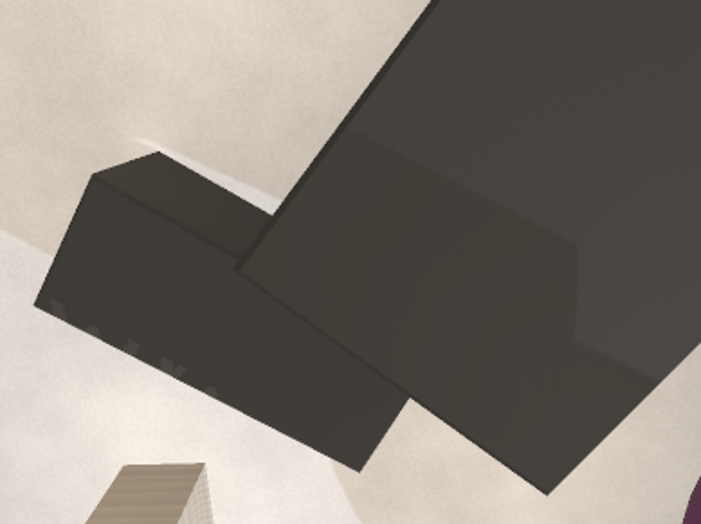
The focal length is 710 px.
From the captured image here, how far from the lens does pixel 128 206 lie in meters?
0.140

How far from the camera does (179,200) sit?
0.153m

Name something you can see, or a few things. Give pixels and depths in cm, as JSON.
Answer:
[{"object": "box", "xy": [613, 143], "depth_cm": 7.8}]

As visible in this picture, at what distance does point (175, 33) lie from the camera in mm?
173

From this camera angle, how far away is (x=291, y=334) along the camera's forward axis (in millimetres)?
145

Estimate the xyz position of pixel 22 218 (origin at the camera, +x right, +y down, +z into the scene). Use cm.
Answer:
(-8.3, -1.1, 18.7)

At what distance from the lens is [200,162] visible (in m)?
0.181

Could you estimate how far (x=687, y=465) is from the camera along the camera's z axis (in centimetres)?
19.5

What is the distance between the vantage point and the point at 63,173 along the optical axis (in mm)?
183

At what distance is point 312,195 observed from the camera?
0.266ft
